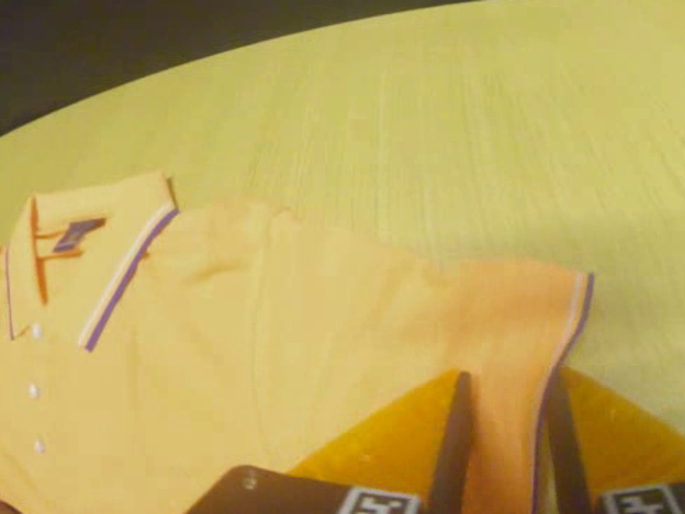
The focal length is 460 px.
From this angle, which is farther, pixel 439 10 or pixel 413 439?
pixel 439 10

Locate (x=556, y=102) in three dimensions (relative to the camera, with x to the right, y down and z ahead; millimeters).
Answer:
(107, -90, 198)

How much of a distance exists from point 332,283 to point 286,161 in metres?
0.088

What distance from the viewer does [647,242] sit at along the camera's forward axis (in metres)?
0.145

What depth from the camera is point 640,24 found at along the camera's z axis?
214 mm

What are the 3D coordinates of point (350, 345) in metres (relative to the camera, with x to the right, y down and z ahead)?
(0.002, 0.037, 0.168)

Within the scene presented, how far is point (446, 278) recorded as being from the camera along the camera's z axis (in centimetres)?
16.9

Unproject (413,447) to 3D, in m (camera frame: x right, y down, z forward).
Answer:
(0.014, 0.055, 0.105)

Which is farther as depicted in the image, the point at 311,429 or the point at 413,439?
the point at 311,429

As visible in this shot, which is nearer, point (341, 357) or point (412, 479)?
point (412, 479)

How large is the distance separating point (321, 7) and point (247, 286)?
0.845 ft

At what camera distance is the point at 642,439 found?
0.086m

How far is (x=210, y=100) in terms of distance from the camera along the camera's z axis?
299 millimetres

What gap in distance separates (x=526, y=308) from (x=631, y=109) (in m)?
0.135

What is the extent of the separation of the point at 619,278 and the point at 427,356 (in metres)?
0.078

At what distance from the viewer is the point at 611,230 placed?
0.153m

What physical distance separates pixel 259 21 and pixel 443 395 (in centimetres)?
34.1

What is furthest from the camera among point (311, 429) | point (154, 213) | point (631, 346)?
point (154, 213)

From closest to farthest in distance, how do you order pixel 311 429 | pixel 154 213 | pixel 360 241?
1. pixel 311 429
2. pixel 360 241
3. pixel 154 213

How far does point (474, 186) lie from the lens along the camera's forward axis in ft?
0.612

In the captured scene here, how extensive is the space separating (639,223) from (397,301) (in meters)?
0.104

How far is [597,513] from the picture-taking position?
64 mm

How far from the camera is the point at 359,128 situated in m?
0.231
